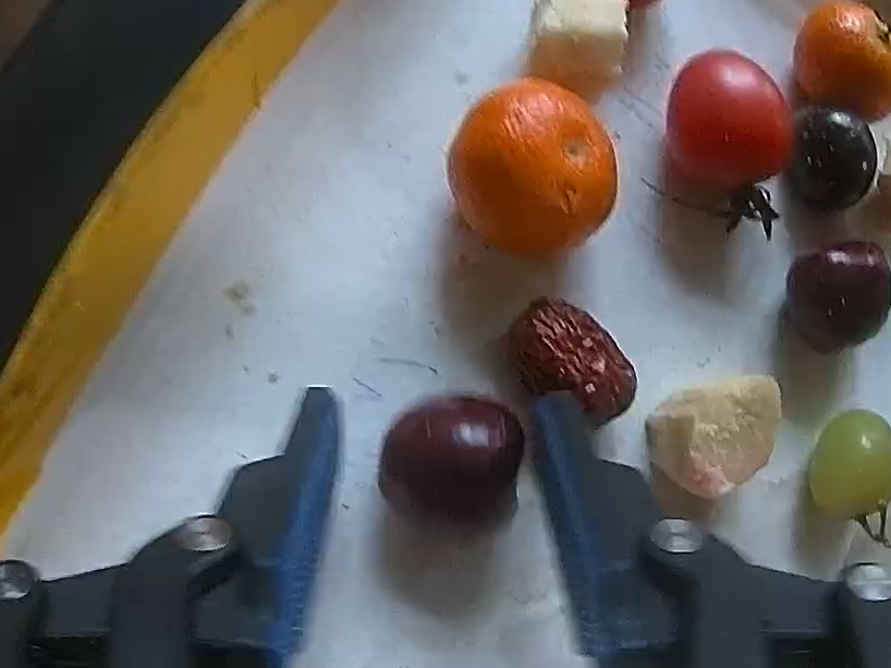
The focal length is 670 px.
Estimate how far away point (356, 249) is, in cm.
14.6
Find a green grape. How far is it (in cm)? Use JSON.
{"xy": [854, 462], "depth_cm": 12.7}
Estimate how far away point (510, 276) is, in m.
0.149
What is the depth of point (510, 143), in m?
0.124
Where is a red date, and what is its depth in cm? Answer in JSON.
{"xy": [571, 361], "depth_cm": 12.9}
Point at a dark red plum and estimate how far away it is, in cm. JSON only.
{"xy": [451, 457], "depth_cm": 11.7}
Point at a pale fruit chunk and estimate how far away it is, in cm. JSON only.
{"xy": [712, 432], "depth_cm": 12.7}
